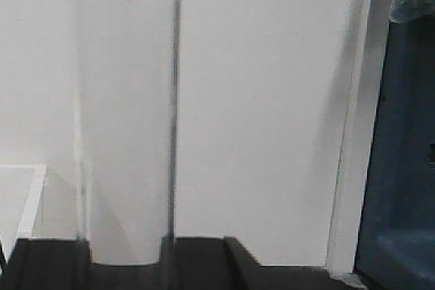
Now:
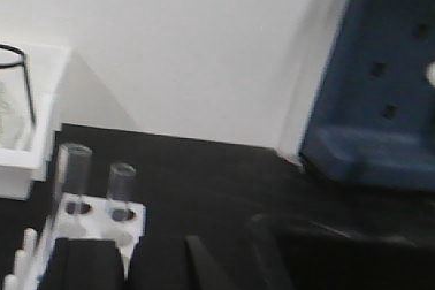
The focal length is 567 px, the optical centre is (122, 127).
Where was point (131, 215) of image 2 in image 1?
out of view
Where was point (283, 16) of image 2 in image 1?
[308, 99]
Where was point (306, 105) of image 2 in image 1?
[353, 206]
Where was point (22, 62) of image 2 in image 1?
out of view
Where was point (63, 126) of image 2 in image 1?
hidden
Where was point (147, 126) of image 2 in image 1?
hidden
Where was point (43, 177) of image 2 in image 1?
out of view
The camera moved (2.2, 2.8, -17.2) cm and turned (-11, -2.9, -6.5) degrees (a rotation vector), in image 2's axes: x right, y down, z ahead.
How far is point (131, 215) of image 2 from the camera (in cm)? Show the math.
Match in image 1: out of view, so can't triangulate
Estimated depth ≈ 43.7 cm
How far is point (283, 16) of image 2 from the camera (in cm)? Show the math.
Match in image 1: (308, 99)
Lens distortion: small
Without the rotation = (308, 99) rotated by (11, 2.9, 6.5) degrees = (354, 10)
Parallax in x = 354 - 283 = 71 px
Pixels from centre = 354 - 122 = 232 px
Depth = (focal length × move right - pixels from centre × move ahead) / parallax = (567 × 2.2 - 232 × (-17.2)) / 71 = (1247.4 - (-3990.4)) / 71 = 5237.8 / 71 = 73.8 cm
